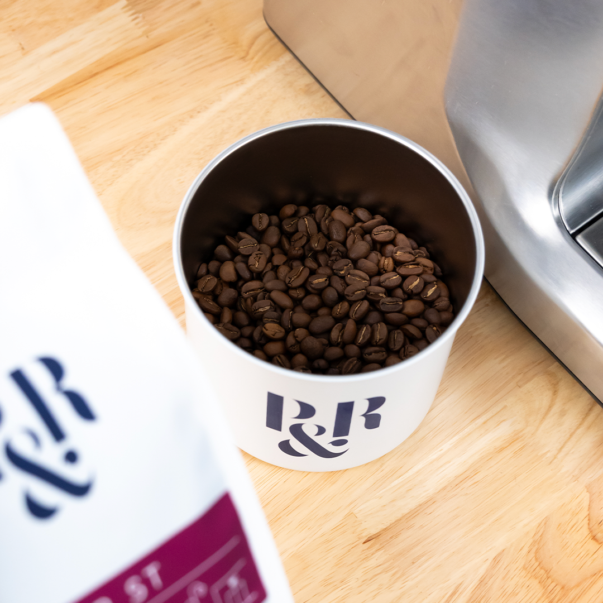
(1) Along its longest axis, how long is the pile of coffee beans?
Solution: 111 mm.
(2) If I'm looking through this camera, how far away is the pile of coffee beans?
Solution: 408 mm.
